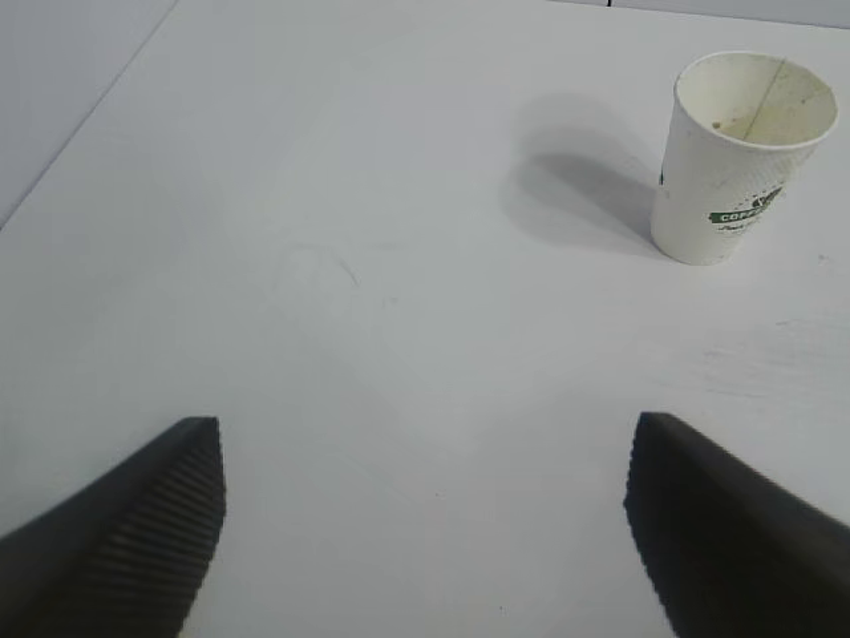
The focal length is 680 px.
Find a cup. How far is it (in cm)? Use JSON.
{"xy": [737, 160], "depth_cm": 37.9}
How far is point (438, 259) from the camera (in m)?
0.478
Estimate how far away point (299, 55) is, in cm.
62.5
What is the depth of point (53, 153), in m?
0.547
